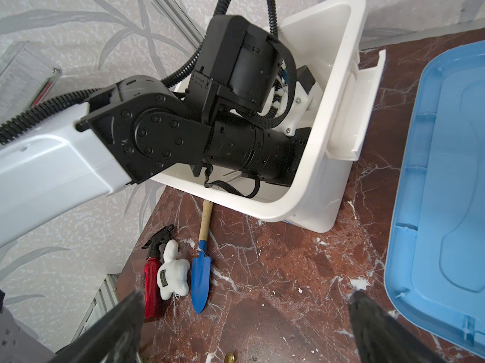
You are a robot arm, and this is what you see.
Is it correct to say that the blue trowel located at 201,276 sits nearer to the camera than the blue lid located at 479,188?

No

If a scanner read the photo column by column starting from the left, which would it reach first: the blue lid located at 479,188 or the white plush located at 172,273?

The white plush

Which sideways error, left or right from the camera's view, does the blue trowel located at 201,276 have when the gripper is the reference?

Left

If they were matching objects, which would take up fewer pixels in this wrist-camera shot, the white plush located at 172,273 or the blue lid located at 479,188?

The white plush

